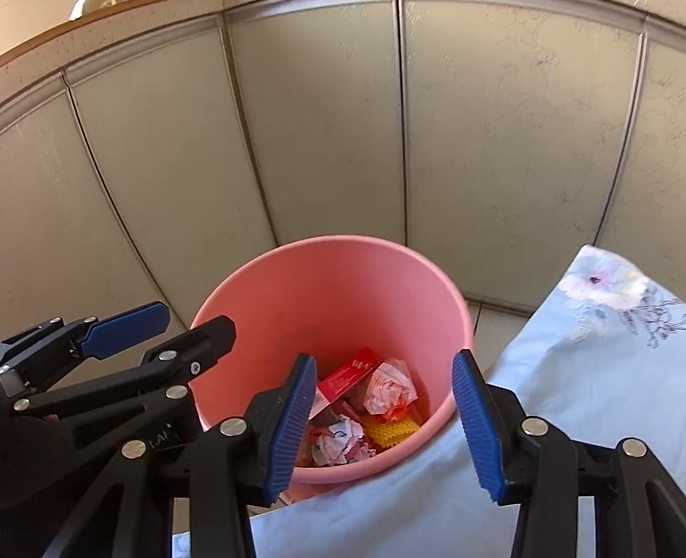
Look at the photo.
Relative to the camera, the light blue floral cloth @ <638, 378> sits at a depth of 183 mm.
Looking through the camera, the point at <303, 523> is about 162 mm away.
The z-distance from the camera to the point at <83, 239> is 456 mm.
